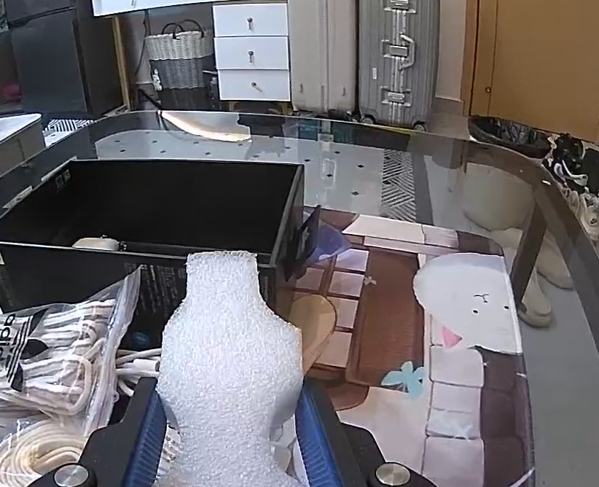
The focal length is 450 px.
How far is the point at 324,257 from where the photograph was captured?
1.160ft

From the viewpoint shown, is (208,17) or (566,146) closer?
(566,146)

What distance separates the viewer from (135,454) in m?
0.078

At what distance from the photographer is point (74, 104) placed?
229.1 cm

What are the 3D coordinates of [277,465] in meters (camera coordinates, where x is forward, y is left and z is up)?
(0.101, 0.004, -0.054)

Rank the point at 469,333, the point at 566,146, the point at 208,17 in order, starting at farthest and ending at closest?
the point at 208,17
the point at 566,146
the point at 469,333

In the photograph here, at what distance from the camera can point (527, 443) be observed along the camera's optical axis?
0.686 feet

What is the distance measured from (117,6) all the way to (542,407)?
2.528 metres

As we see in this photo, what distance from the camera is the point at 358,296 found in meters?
0.315

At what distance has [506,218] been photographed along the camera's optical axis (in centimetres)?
51.3

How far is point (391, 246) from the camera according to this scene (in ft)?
1.222

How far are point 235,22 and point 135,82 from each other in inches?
33.63

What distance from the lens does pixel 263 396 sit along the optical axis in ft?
0.358

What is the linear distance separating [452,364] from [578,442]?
0.323ft

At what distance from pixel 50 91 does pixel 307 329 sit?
267.8cm

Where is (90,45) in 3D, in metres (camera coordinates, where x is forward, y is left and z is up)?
(2.169, 1.135, 1.161)

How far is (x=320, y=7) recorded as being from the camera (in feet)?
6.113

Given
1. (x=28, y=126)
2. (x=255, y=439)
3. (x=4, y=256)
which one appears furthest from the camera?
(x=28, y=126)

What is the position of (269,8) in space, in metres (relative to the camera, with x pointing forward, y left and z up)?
(1.937, 0.103, 1.131)

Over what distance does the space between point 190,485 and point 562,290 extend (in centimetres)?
38.7

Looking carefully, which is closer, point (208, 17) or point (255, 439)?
point (255, 439)

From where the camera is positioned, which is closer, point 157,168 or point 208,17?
point 157,168

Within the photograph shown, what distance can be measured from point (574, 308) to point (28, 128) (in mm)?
1335
